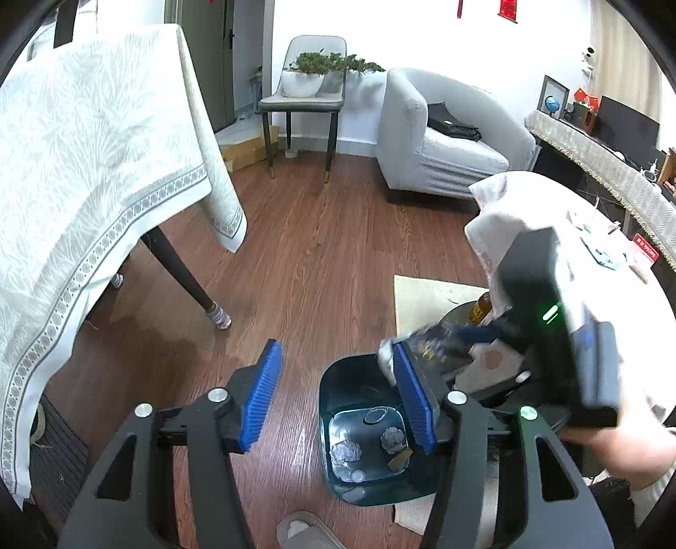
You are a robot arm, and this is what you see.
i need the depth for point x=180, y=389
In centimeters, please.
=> Roughly 55.1 centimeters.
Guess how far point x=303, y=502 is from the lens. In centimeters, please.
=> Roughly 40.7 centimeters.
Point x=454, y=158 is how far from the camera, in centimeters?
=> Roughly 93.7 centimeters.
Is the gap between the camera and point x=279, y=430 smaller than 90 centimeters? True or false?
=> True.
